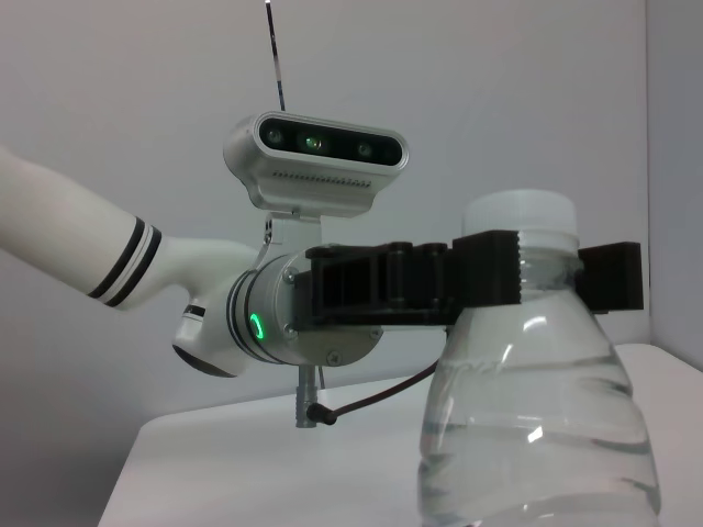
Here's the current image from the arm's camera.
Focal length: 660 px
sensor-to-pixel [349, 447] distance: 0.636 m
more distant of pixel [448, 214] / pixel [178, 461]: Pixel [448, 214]
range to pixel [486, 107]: 0.724 m
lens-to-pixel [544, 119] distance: 0.735 m
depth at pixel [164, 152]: 0.689 m
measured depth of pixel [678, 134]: 0.695 m
